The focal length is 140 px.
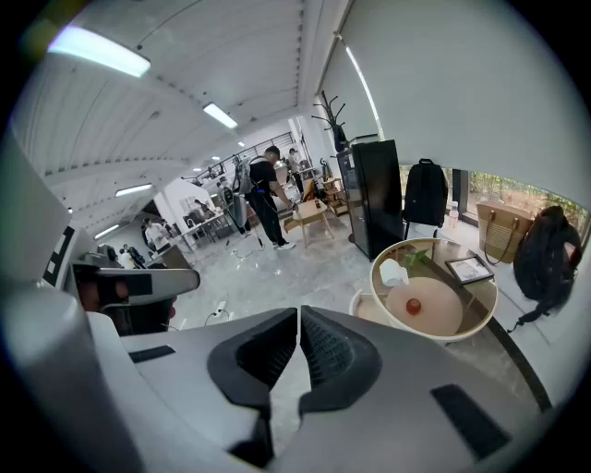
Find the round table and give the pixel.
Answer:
(444, 316)

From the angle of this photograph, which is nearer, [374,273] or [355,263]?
[374,273]

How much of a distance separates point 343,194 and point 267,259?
6.587ft

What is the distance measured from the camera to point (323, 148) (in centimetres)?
312.5

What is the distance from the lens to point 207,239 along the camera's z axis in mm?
4619

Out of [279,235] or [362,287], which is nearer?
[362,287]

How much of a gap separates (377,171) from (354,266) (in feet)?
3.07

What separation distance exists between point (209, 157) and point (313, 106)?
133.85 inches

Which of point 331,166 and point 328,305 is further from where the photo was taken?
point 331,166

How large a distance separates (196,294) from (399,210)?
2.97 metres

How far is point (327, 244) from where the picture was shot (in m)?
1.97

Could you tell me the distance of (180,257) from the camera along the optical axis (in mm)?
2714

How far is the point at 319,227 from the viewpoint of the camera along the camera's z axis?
258.4 centimetres

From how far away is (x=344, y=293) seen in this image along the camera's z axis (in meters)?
1.14

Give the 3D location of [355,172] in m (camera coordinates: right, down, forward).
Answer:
(0.466, -0.525, 1.035)

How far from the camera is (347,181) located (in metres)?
1.26

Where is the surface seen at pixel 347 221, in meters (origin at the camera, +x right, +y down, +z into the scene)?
(0.870, -0.275, 2.404)

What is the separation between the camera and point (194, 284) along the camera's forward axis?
0.14 metres
